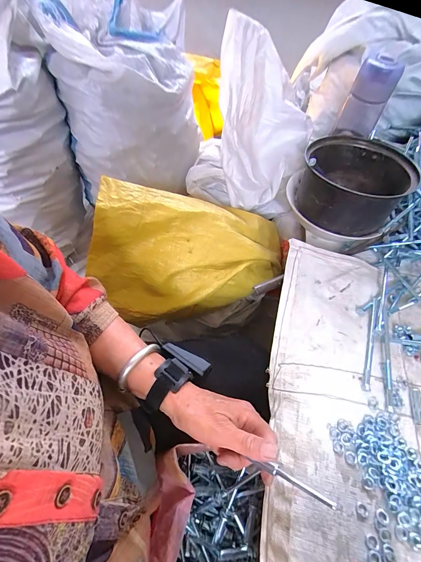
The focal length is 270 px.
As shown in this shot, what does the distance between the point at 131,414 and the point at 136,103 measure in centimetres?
46.4

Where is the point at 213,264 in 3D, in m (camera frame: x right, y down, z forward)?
(0.005, -0.031, 0.498)

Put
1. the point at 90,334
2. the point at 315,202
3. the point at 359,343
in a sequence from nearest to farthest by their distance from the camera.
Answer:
the point at 90,334 → the point at 359,343 → the point at 315,202

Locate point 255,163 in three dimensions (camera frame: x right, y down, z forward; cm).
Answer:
(8.9, -23.3, 54.6)

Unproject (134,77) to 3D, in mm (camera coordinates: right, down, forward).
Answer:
(-114, -303, 411)

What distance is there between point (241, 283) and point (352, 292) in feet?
0.656

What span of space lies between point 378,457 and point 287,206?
0.466 meters

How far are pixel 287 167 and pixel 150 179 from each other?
0.264 meters

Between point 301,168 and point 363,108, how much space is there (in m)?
0.127

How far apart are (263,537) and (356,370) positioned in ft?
0.744

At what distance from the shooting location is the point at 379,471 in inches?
12.42

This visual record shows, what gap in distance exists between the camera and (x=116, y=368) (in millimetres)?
315

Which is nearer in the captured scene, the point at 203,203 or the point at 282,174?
the point at 203,203

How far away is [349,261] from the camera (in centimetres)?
45.3

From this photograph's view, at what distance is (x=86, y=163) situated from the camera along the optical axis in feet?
1.654

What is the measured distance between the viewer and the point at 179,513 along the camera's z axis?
14.33 inches

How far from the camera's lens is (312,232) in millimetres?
512

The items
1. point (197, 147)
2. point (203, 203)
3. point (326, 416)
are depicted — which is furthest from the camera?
point (197, 147)

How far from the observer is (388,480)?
12.21 inches

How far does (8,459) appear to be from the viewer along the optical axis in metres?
0.171

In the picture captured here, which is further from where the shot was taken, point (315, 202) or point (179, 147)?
point (179, 147)

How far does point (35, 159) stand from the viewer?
46.2 centimetres

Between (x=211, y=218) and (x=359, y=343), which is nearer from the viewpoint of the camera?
(x=359, y=343)
